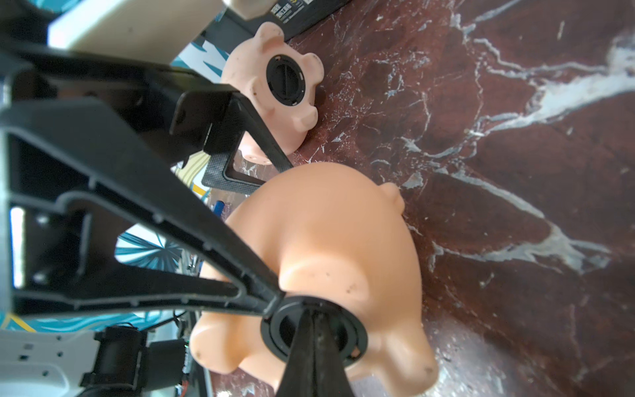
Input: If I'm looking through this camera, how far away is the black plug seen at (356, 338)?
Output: The depth is 83mm.
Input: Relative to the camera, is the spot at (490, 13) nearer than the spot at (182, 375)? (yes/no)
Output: Yes
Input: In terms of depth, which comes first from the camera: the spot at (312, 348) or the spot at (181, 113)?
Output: That's the spot at (312, 348).
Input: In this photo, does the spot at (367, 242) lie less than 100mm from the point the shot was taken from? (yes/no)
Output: Yes
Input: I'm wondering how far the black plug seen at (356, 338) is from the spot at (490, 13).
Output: Roughly 186mm in a straight line.
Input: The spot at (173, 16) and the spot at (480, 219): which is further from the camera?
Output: The spot at (480, 219), by depth.
